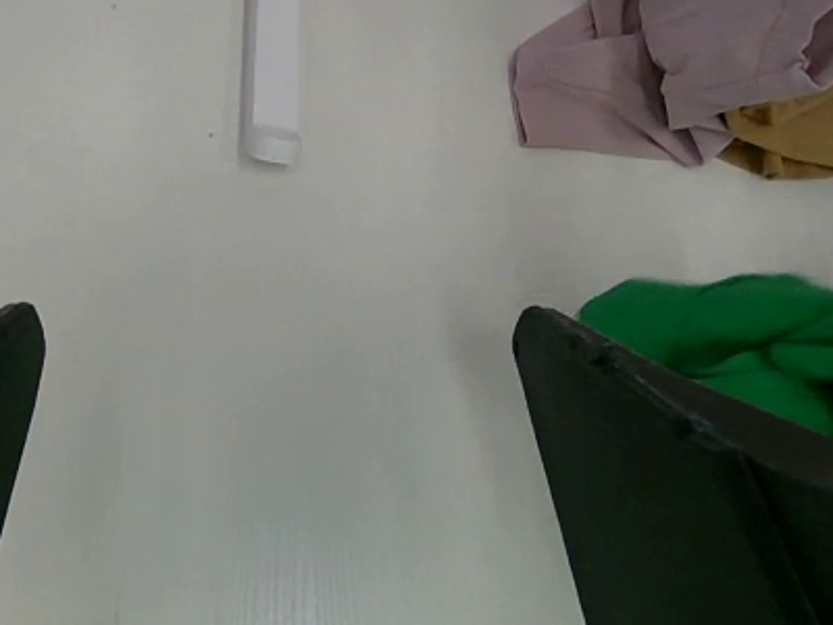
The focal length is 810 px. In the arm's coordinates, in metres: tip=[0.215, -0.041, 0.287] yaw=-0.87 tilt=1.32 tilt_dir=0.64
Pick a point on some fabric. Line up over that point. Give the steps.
Fabric: pixel (731, 342)
Spot straight below the gripper: (160, 502)
Gap right in the image ~ 0.203 m
Gap up in the image ~ 0.047 m
Image right, in the arm's axes = (cos(yaw), sin(yaw)) = (cos(-0.87), sin(-0.87)) = (0.645, -0.764)
Image up, in the arm's axes = (-sin(yaw), cos(yaw)) = (0.764, 0.645)
Move = gap right * image right + gap up * image up = 0.203 * (0.645, -0.764) + 0.047 * (0.764, 0.645) = (0.167, -0.125) m
Goal = tip + move = (0.215, -0.041) + (0.167, -0.125) = (0.382, -0.166) m
Distance to move = sqrt(0.167**2 + (-0.125)**2) = 0.209 m
Lined up to begin with (within 0.02 m)? 0.209 >= 0.02, so no
